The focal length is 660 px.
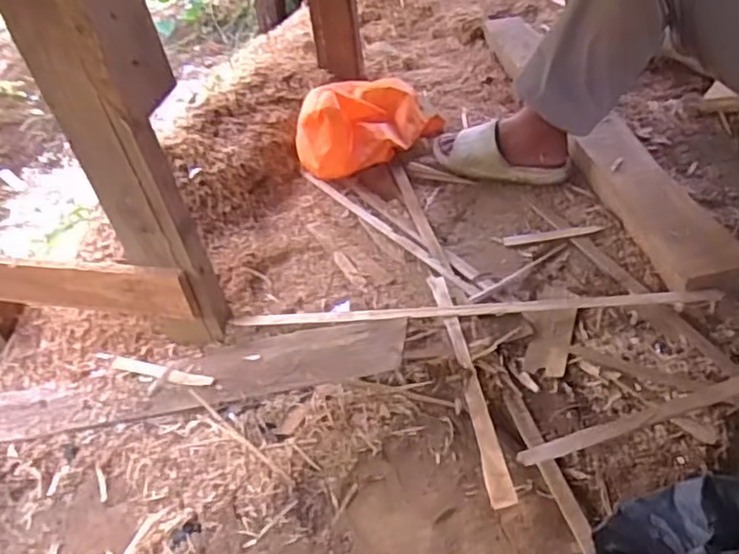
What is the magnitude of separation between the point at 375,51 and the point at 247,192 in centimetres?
81.8

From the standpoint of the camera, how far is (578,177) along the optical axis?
1.330 metres

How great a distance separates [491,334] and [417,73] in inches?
43.27

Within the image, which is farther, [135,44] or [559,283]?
[559,283]

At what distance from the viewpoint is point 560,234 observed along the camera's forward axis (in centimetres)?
121.3

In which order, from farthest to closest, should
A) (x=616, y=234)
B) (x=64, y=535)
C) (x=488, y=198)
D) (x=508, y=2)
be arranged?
(x=508, y=2) → (x=488, y=198) → (x=616, y=234) → (x=64, y=535)

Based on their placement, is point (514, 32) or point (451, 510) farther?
point (514, 32)

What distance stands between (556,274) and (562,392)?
0.891 ft

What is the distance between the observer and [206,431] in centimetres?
102.4

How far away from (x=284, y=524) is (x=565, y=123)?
33.19 inches

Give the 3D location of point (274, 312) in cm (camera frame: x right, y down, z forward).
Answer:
(-16.4, 6.0, 115.8)

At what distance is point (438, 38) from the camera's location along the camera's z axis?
2.027 m

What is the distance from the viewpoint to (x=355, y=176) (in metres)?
1.464

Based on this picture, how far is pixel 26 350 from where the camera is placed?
1.409 metres

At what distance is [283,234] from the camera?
4.319ft

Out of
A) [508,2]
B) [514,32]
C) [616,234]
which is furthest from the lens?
[508,2]

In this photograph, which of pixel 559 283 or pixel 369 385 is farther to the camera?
pixel 559 283

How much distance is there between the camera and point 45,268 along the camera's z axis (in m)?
1.202

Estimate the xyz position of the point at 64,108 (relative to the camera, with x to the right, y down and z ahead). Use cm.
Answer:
(-41.2, -22.9, 92.9)

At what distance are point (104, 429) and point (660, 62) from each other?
1.551 meters

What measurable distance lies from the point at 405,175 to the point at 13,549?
981 mm

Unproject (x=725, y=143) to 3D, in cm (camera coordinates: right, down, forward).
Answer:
(76.7, -28.9, 137.2)

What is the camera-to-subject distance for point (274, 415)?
0.986 metres
